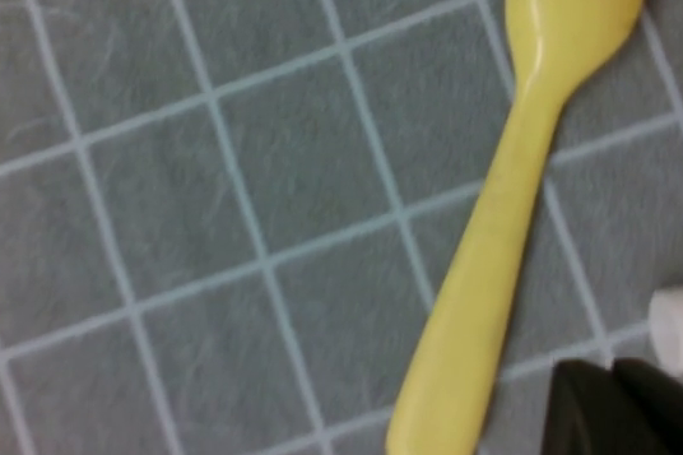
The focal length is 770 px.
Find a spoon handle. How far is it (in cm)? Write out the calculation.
Location: (442, 403)
Opposite edges: (445, 279), (512, 302)
Apparent span = √((512 - 445)² + (302 - 279)²) = 71 px
Real span ≈ 2.0 cm
Depth = focal length × real span / apparent span = 770 × 2.0 / 71 = 21.7 cm
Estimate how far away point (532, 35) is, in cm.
22.2
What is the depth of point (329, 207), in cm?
22.3
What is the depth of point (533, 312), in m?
0.224
